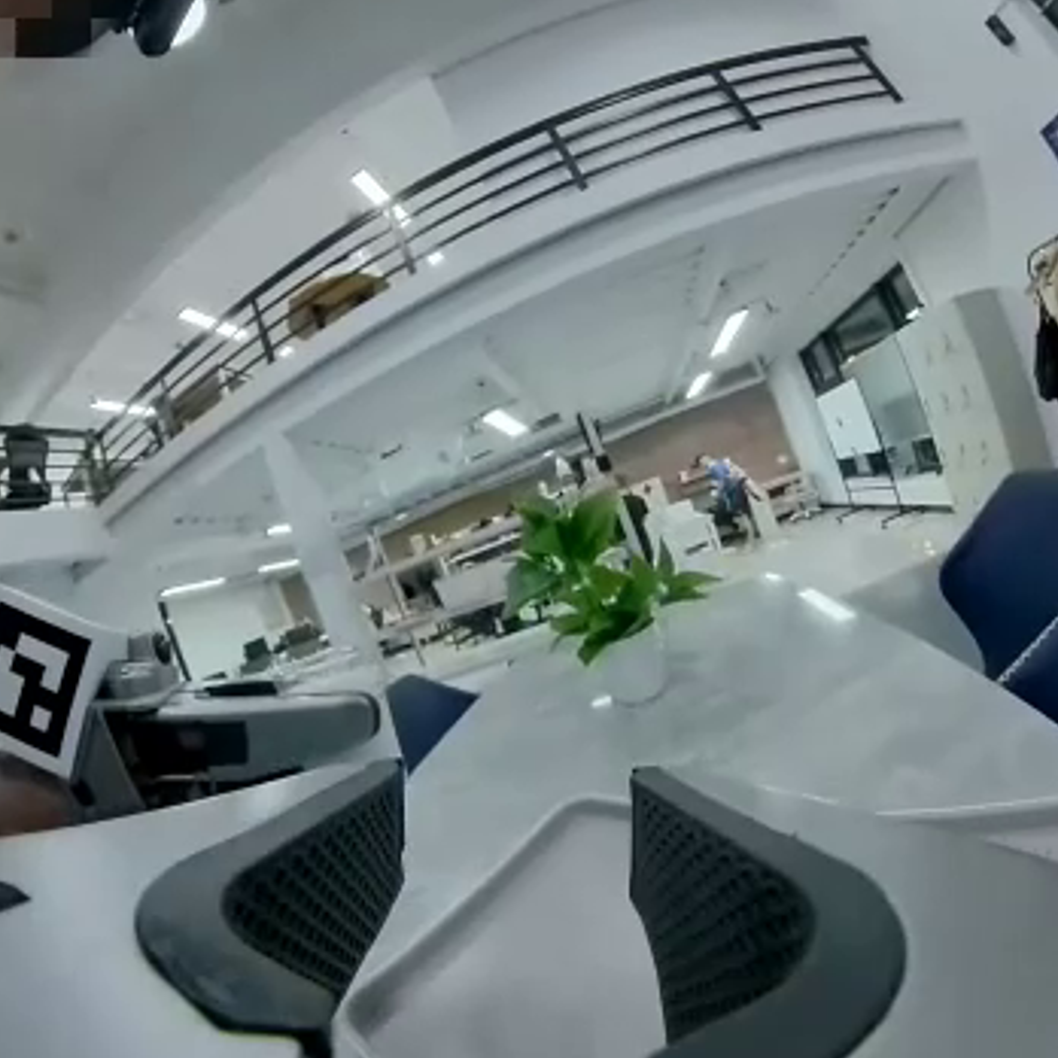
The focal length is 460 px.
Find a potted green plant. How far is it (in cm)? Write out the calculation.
Pixel: (609, 594)
Edge pixels: (520, 516), (661, 636)
Size in the image = sqrt((661 - 520)^2 + (636 - 516)^2) = 185 px
True size: about 24.6 cm
Distance from the camera = focal length * true size / size in the image = 460 * 24.6 / 185 = 61.2 cm
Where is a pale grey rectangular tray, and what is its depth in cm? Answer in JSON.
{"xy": [542, 968], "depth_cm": 22.6}
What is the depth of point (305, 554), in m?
3.06
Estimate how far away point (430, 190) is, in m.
2.82
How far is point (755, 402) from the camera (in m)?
5.63
